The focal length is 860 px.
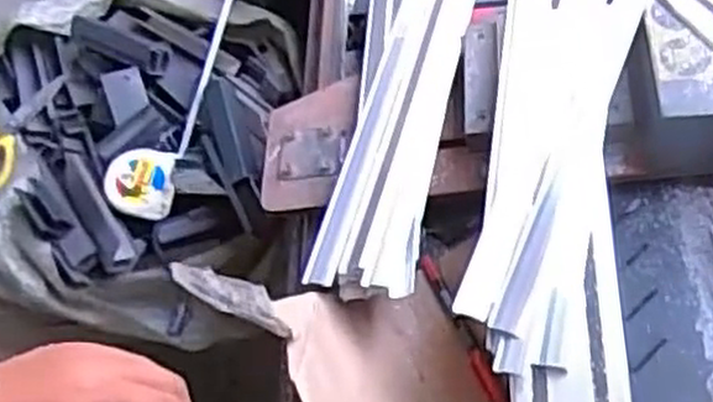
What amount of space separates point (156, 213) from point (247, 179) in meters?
0.105

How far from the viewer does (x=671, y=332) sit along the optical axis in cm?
64.7

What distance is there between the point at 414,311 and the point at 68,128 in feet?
1.587

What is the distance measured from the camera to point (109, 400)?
19.13 inches

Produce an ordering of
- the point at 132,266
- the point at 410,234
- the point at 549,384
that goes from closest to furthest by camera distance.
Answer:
the point at 549,384 < the point at 410,234 < the point at 132,266

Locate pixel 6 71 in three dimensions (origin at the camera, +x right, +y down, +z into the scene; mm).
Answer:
(-372, -145, 1054)

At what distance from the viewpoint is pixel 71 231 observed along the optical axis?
2.972 ft

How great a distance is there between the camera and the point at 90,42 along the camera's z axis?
1.018 m

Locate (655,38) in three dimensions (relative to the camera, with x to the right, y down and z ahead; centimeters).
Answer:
(23.5, -12.8, 64.9)

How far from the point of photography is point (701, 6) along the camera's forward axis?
0.659m

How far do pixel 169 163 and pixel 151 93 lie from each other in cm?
10.4

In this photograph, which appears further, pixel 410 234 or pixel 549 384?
pixel 410 234

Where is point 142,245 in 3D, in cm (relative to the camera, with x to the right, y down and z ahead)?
(-20.1, 4.2, 92.1)

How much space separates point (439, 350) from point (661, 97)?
0.260m

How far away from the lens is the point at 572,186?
2.080 ft

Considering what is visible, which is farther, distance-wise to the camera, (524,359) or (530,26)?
(530,26)

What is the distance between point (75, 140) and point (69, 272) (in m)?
0.157

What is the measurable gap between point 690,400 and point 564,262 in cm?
14.7

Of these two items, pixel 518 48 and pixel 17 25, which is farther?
pixel 17 25

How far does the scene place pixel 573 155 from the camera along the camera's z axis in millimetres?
648

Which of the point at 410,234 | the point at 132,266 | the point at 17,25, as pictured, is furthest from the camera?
the point at 17,25

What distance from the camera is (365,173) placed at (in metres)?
0.716

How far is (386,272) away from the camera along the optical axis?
2.123 feet
